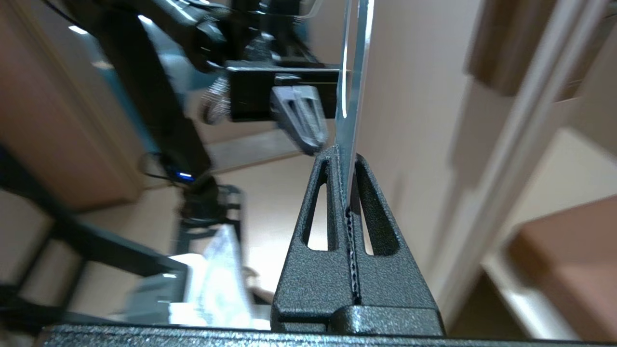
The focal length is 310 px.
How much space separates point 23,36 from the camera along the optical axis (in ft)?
3.524

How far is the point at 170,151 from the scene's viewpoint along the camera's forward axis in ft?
1.748

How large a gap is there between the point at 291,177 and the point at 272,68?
48.75 inches

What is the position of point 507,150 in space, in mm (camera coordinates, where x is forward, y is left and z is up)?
(383, -247, 31)

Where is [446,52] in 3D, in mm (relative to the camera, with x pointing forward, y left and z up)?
(441, -197, 176)

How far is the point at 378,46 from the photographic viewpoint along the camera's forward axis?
0.642 meters

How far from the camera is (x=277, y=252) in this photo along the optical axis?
121.5cm

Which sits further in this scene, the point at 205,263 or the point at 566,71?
the point at 205,263

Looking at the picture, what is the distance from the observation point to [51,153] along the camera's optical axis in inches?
52.26

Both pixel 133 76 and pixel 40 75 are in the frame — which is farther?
pixel 40 75

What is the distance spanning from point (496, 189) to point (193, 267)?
16.07 inches

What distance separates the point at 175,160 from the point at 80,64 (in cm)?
113.3

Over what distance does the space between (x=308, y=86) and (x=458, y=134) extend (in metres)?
0.298

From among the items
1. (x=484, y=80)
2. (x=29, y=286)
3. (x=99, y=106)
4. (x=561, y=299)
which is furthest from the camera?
(x=99, y=106)

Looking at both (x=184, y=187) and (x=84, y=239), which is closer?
(x=84, y=239)

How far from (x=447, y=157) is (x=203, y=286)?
416 mm

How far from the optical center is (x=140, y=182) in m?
1.596

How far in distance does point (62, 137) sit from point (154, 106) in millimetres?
1147

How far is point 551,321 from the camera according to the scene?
550 millimetres

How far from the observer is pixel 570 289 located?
0.518 metres

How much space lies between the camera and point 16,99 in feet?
3.838

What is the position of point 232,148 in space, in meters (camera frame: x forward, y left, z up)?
(1.701, 0.419, 0.146)

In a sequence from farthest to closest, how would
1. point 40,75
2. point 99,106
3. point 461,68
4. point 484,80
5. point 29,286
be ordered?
point 99,106
point 40,75
point 461,68
point 484,80
point 29,286
